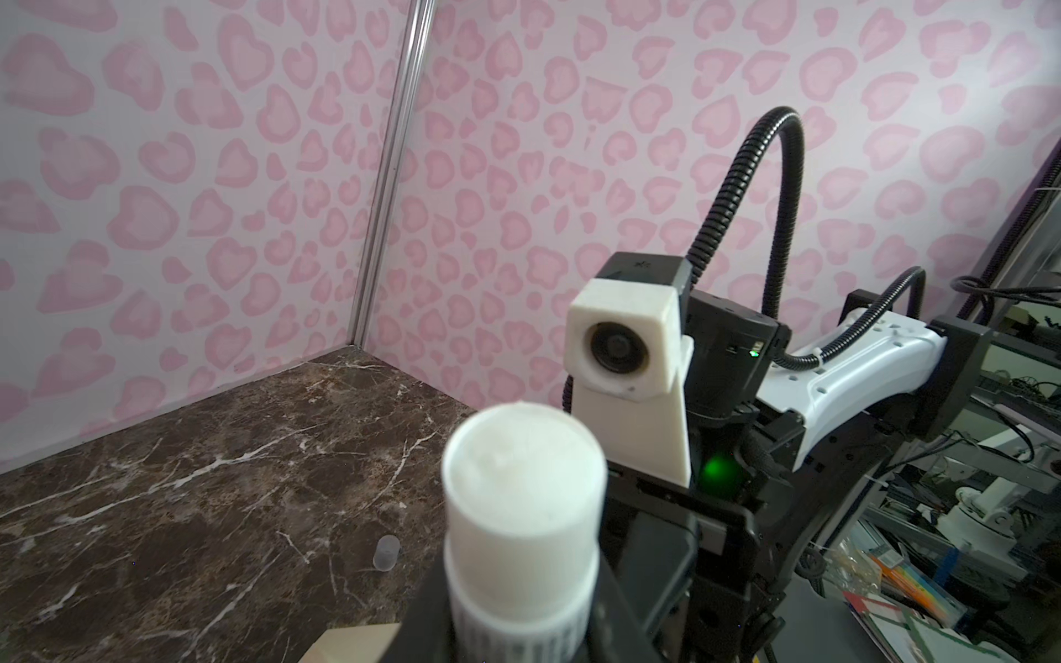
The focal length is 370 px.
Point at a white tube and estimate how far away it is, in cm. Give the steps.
Location: (536, 461)
Opposite edges: (447, 532), (597, 532)
Apparent size = 597 − 447 = 150 px
True size ≈ 2.2 cm
Depth = focal length × true size ÷ apparent size = 370 × 2.2 ÷ 150 = 5.4 cm
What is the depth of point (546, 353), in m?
0.79
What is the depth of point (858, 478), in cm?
35.5
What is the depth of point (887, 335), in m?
0.31
